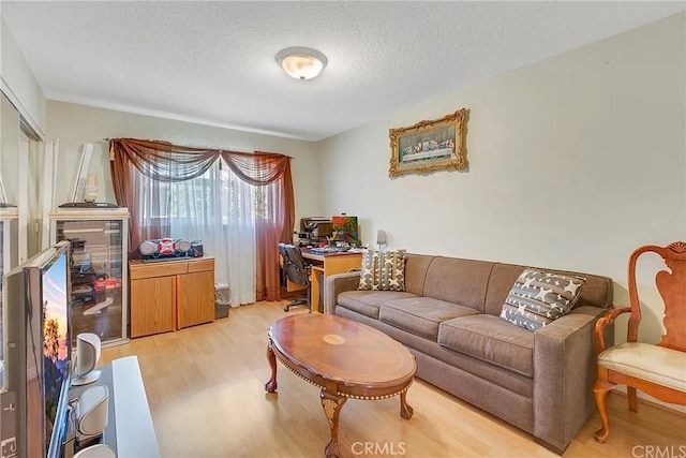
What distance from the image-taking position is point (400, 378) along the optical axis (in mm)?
1578

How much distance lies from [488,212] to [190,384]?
2781 millimetres

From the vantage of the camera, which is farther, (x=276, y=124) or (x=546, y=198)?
(x=276, y=124)

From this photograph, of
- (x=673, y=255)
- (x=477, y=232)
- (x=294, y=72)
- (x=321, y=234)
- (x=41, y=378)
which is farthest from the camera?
(x=321, y=234)

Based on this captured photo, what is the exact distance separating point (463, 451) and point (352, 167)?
3.44 m

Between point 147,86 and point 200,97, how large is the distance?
1.48ft

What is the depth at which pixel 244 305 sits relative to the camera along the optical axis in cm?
439

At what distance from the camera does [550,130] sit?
249 centimetres

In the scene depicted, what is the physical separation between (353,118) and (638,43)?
2.59m

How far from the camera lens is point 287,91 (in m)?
3.05

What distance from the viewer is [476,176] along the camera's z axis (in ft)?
9.80

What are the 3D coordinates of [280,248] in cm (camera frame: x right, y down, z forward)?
(-82, 25, 423)

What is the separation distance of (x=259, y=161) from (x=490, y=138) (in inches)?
114

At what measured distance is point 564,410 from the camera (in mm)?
1659

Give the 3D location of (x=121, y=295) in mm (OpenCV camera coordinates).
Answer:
(-2195, 659, 3215)

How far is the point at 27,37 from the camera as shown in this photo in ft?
6.93

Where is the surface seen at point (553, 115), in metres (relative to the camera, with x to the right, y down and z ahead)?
(1.60, -0.86, 2.46)

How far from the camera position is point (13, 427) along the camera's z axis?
625mm

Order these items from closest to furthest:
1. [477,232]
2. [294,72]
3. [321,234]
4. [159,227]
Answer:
[294,72]
[477,232]
[159,227]
[321,234]

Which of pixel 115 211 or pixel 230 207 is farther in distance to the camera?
pixel 230 207

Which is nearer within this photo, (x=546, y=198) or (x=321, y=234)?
(x=546, y=198)

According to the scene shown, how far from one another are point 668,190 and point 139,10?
3313mm

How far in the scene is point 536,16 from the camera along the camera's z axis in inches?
76.2
